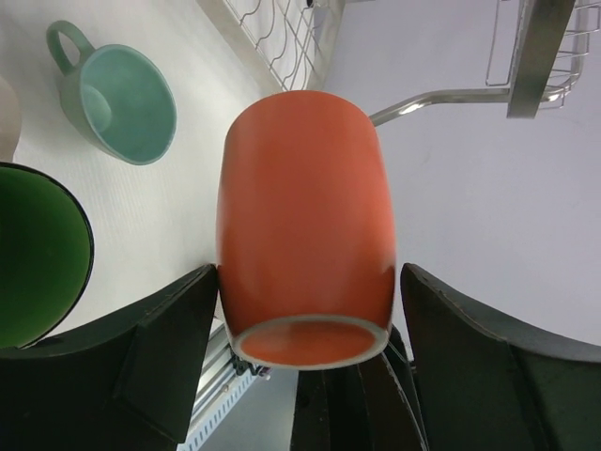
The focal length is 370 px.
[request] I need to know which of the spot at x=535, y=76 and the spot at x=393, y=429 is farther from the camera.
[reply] the spot at x=535, y=76
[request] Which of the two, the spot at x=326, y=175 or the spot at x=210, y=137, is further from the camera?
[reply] the spot at x=210, y=137
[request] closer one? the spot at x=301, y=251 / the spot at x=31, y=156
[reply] the spot at x=301, y=251
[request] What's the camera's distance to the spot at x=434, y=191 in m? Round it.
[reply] about 0.75 m
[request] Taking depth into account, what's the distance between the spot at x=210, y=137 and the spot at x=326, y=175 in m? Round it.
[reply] about 0.37 m
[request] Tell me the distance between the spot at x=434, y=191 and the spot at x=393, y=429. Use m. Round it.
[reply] about 0.66 m
